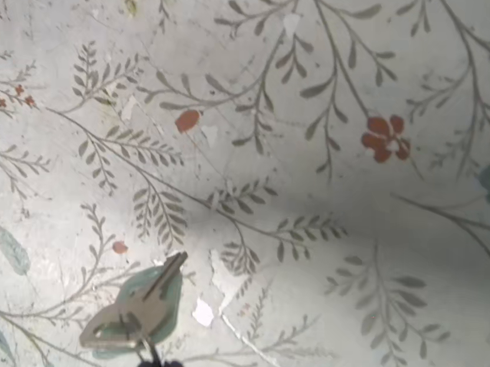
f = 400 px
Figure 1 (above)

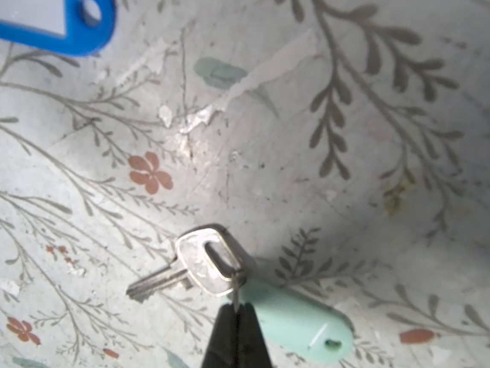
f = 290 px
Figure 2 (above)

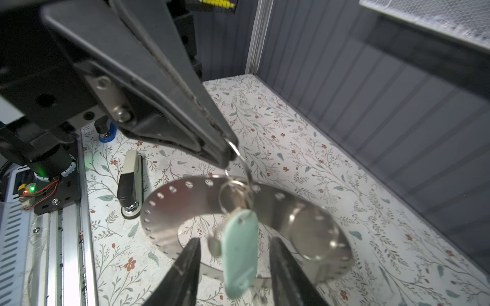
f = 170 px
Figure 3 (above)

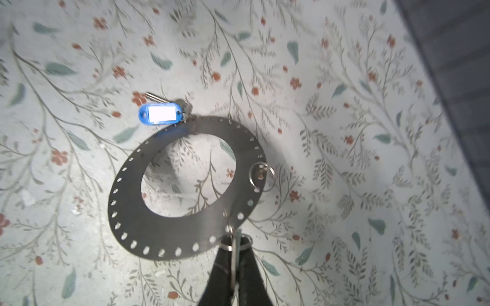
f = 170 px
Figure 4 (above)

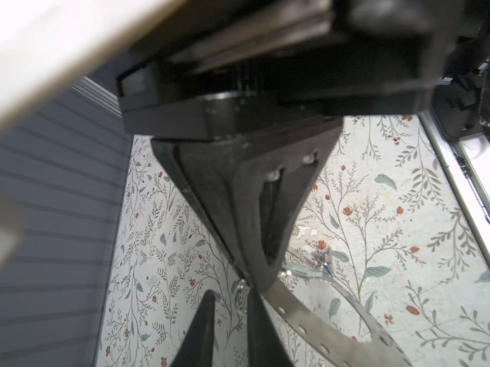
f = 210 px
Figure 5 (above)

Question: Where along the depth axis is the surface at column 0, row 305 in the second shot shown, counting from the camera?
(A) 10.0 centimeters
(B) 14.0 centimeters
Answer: (B)

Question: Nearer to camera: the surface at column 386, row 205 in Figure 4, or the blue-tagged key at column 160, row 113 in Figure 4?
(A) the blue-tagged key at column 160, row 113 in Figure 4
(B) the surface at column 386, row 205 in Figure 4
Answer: (A)

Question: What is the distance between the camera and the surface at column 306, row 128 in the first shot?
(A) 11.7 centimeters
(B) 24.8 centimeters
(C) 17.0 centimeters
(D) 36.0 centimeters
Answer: (C)

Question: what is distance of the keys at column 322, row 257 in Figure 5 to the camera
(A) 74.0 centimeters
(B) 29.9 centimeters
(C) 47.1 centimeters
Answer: (B)

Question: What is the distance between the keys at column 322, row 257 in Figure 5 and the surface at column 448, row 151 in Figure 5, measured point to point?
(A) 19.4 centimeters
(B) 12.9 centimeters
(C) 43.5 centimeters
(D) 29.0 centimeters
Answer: (A)

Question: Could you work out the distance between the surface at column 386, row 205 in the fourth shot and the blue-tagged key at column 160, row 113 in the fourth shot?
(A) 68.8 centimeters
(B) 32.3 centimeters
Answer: (B)

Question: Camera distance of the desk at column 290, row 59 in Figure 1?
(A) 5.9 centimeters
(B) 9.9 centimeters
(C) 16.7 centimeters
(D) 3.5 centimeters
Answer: (C)

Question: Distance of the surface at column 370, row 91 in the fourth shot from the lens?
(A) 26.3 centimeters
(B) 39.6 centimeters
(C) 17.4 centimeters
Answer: (A)

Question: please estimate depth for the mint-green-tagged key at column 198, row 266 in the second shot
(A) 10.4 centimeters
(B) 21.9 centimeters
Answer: (A)

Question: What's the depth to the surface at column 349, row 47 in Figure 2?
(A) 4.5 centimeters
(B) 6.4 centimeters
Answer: (B)

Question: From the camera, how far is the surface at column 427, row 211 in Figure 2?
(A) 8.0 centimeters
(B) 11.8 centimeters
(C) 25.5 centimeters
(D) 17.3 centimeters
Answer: (A)

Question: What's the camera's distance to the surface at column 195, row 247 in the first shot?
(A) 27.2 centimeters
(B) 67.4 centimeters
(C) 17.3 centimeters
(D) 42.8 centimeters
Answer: (C)

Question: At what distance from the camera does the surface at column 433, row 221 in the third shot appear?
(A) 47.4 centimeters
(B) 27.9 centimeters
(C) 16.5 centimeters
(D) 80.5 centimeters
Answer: (A)

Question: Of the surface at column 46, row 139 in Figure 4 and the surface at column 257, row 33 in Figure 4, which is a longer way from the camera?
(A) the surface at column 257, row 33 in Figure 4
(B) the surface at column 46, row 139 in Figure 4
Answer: (A)

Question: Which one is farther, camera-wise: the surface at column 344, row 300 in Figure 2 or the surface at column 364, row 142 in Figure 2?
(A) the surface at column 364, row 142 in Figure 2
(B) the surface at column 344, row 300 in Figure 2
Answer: (B)

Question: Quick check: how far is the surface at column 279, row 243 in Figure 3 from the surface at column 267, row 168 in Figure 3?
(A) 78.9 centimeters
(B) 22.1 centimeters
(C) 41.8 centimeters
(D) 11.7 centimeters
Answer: (C)

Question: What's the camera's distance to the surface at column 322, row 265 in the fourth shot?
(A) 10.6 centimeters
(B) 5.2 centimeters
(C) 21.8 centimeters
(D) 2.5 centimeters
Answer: (C)

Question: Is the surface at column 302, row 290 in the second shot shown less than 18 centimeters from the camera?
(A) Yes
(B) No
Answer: (A)

